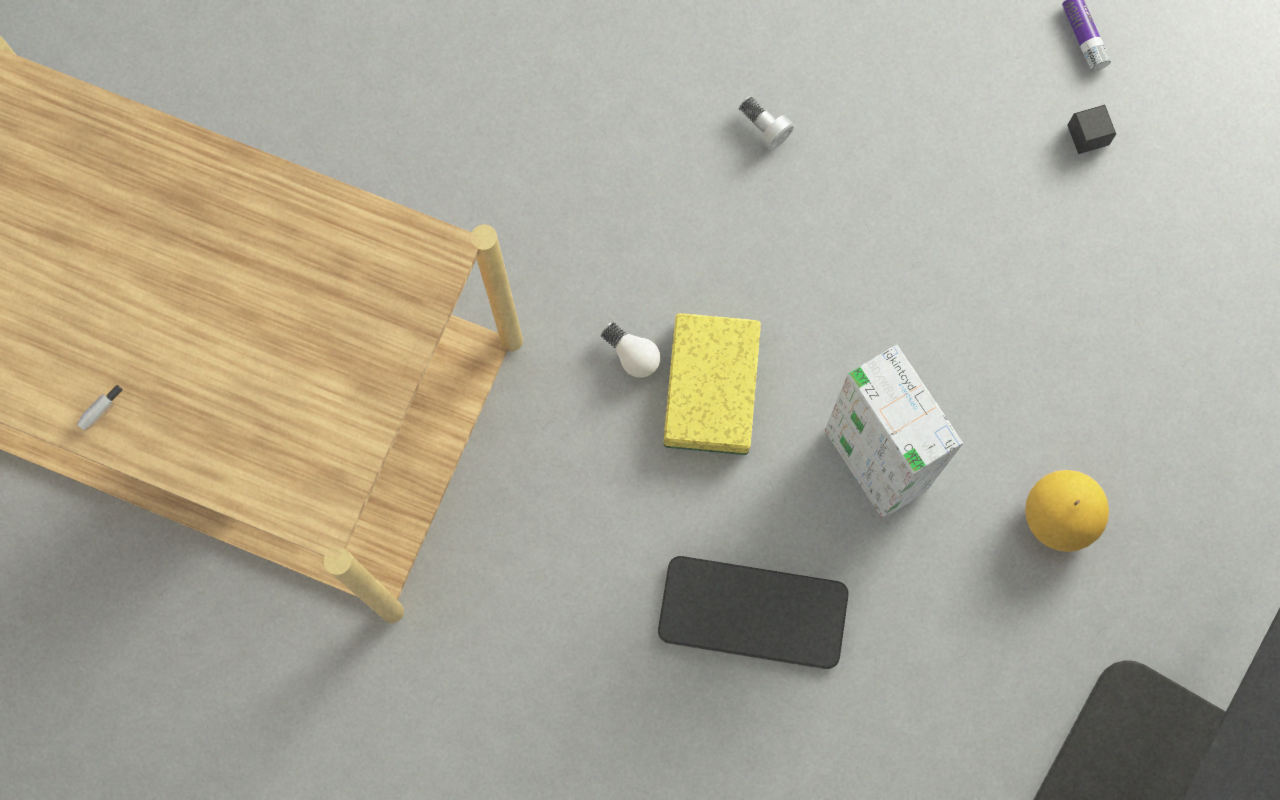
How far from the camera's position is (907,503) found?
4.792 ft

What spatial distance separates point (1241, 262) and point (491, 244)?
2.158ft

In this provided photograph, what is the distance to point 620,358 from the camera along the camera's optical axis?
1474 millimetres

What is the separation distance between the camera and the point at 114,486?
1462mm

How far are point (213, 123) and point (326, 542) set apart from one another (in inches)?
19.91

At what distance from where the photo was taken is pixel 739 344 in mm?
1467

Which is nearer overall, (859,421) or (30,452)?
(859,421)

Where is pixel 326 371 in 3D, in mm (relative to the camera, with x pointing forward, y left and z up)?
(1222, 211, 19)

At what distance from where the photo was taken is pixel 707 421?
145.2cm

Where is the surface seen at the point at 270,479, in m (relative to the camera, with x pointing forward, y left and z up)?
(1.204, 0.245, -0.053)

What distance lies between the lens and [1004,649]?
1.435 m

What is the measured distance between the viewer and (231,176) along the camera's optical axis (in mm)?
1256

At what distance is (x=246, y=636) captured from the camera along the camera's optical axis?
4.727ft

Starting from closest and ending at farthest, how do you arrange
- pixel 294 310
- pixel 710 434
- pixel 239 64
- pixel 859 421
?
pixel 294 310
pixel 859 421
pixel 710 434
pixel 239 64

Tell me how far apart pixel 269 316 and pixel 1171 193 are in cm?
76.5

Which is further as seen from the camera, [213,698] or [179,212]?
[213,698]

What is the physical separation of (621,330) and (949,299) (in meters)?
0.273
